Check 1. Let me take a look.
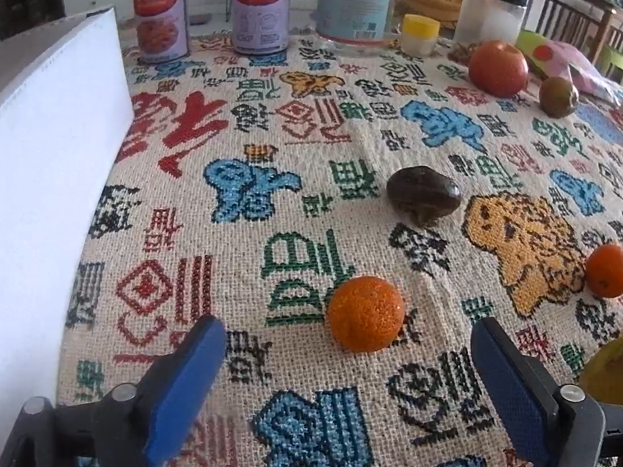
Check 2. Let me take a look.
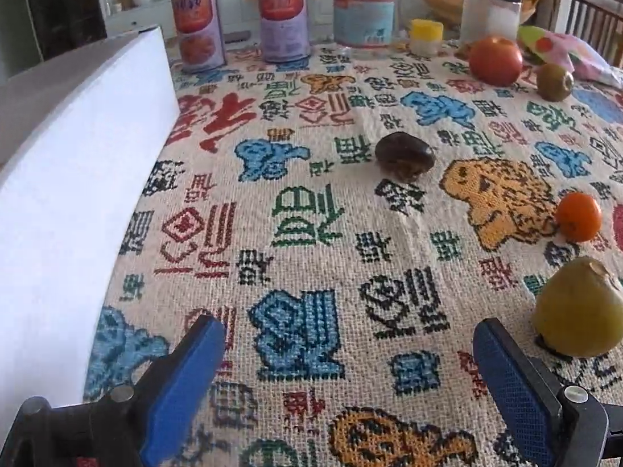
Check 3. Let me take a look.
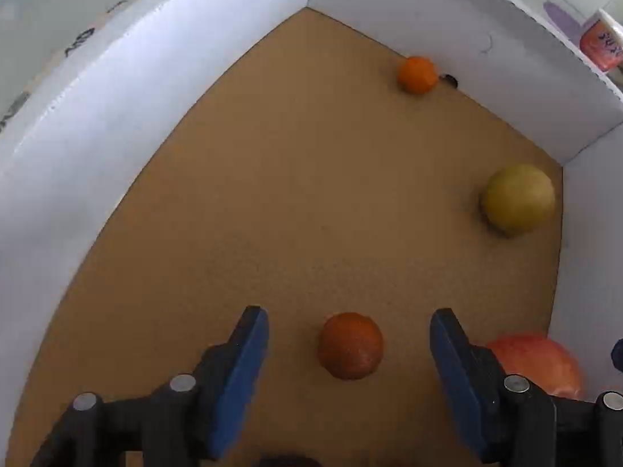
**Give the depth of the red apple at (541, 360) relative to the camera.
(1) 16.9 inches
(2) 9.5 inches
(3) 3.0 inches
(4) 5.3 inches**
(4) 5.3 inches

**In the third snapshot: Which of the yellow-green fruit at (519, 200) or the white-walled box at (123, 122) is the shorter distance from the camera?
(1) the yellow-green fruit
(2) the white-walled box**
(2) the white-walled box

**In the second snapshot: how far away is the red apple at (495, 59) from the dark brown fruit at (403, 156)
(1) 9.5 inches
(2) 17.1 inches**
(1) 9.5 inches

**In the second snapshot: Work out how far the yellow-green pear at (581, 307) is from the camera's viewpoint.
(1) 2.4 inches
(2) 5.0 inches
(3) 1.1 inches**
(2) 5.0 inches

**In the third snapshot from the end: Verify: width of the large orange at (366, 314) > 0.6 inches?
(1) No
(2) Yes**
(2) Yes

